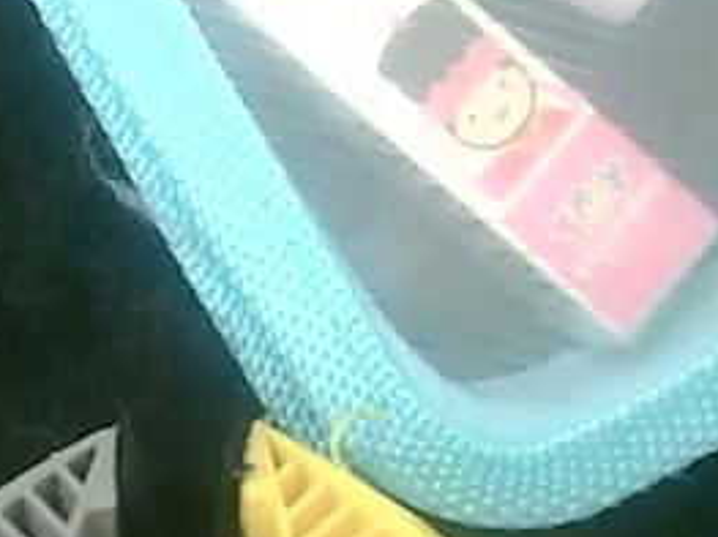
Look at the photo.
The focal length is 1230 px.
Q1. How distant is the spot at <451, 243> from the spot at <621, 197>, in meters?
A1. Around 0.022 meters.

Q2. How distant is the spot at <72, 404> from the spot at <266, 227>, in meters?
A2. Around 0.038 meters.

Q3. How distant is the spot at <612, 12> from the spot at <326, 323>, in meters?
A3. Around 0.063 meters.

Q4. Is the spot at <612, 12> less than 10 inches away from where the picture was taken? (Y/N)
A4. Y

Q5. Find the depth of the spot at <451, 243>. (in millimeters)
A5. The spot at <451, 243> sits about 157 millimeters away.

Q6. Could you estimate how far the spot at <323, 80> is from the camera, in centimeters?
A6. Roughly 16.2 centimeters.

